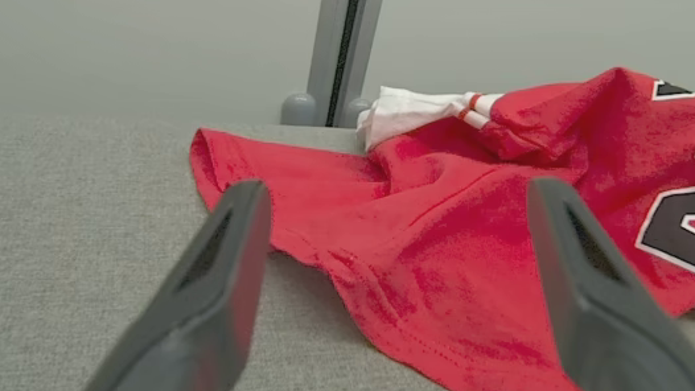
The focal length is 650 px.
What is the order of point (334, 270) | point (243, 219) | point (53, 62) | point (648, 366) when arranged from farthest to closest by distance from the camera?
1. point (53, 62)
2. point (334, 270)
3. point (243, 219)
4. point (648, 366)

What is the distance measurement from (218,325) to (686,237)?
0.29 meters

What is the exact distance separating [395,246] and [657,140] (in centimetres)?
15.0

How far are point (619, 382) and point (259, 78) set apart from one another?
0.69m

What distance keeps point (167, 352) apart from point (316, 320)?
0.20m

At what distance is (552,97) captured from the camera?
12.69 inches

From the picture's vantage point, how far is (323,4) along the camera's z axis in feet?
2.28

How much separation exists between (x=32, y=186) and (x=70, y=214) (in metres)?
0.03

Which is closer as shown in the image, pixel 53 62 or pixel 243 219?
pixel 243 219

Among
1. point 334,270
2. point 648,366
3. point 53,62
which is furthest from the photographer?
point 53,62

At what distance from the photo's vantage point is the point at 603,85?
0.31 meters

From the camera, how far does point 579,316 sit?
78 mm

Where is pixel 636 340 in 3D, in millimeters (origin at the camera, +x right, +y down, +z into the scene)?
(33, 17, 72)

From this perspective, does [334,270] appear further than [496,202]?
No

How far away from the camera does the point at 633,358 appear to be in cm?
7.1

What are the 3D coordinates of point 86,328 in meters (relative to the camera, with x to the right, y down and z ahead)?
(-0.093, 0.047, 0.247)

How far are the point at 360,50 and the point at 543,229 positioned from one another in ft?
2.19

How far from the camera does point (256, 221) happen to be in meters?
0.10

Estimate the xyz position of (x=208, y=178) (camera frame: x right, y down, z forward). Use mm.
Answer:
(-71, -9, 345)

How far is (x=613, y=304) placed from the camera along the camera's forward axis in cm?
7.6

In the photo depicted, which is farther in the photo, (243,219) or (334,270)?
(334,270)

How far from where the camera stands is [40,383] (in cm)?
22.5

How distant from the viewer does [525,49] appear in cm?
76.8
